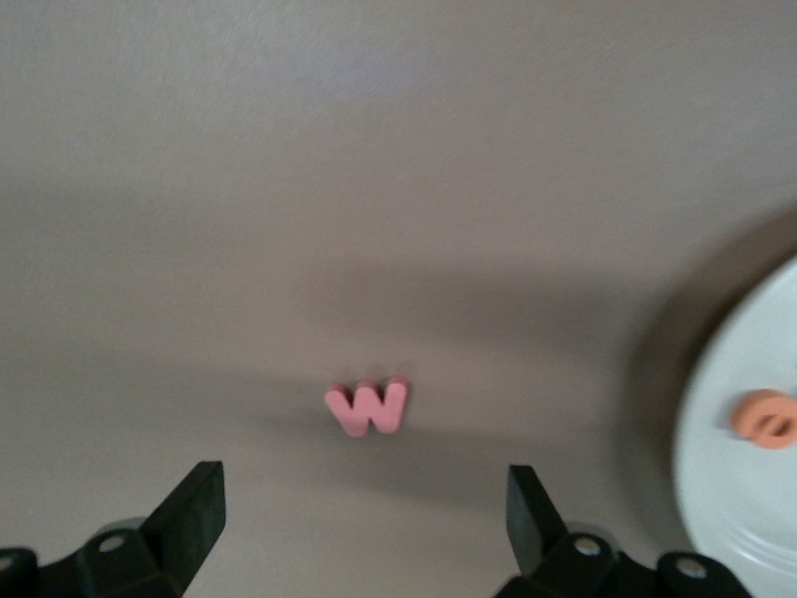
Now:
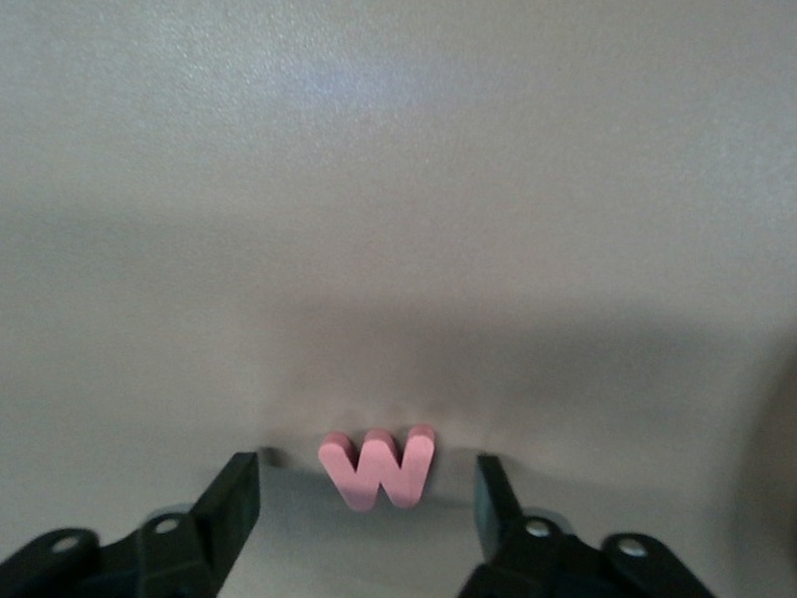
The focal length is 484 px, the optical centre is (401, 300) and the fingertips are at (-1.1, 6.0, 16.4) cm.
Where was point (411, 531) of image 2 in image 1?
[392, 447]
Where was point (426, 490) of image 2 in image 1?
[403, 420]
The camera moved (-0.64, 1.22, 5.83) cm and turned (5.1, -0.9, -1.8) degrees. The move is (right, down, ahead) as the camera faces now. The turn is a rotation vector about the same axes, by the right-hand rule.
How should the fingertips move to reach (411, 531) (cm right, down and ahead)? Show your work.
In image 1: (392, 447)
Lens distortion: small
With the camera's turn undone = (392, 447) rotated by (-5.1, 0.9, 1.8) degrees = (394, 495)
Parallax in y = 495 - 531 = -36 px
Pixels from centre = 495 - 300 = 195 px
Depth = (focal length · move down - pixels from centre · move ahead) / parallax = (484 · 1.22 - 195 · 5.83) / (-36) = (590.48 - 1136.85) / (-36) = -546.37 / (-36) = 15.2 cm
Right of the camera = (x - centre x) · depth / focal length = (411 - 401) · 15.2 / 484 = 0.3 cm
Down from the camera = (y - centre y) · depth / focal length = (531 - 300) · 15.2 / 484 = 7.3 cm
From the fingertips = (right, down, depth) - fingertips = (0.3, 7.3, 15.2) - (-1.1, 6.0, 16.4) = (1.4, 1.3, -1.2) cm
Is that point where the fingertips would close? maybe
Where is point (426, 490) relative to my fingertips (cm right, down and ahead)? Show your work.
In image 1: (403, 420)
Lens distortion: small
With the camera's turn undone = (403, 420) rotated by (-5.1, 0.9, 1.8) degrees = (406, 467)
Parallax in y = 467 - 490 = -23 px
Pixels from centre = 467 - 300 = 167 px
Depth = (focal length · move down - pixels from centre · move ahead) / parallax = (484 · 1.22 - 167 · 5.83) / (-23) = (590.48 - 973.61) / (-23) = -383.13 / (-23) = 16.7 cm
Right of the camera = (x - centre x) · depth / focal length = (426 - 401) · 16.7 / 484 = 0.9 cm
Down from the camera = (y - centre y) · depth / focal length = (490 - 300) · 16.7 / 484 = 6.6 cm
From the fingertips = (right, down, depth) - fingertips = (0.9, 6.6, 16.7) - (-1.1, 6.0, 16.4) = (2.0, 0.6, 0.3) cm
Is that point where the fingertips would close? yes
